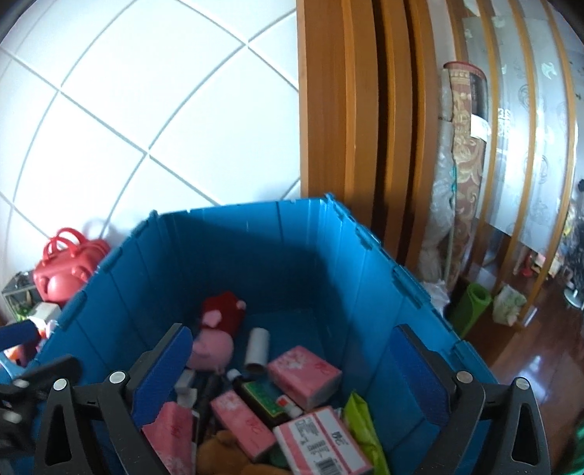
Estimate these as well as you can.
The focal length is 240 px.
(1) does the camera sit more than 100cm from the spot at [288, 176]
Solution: no
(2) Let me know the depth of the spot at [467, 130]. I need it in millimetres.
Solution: Around 700mm.
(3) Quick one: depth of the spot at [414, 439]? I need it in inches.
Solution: Approximately 6.1in.
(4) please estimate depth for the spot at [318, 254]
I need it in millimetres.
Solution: Its depth is about 545mm.
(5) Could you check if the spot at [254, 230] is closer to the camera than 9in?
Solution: no
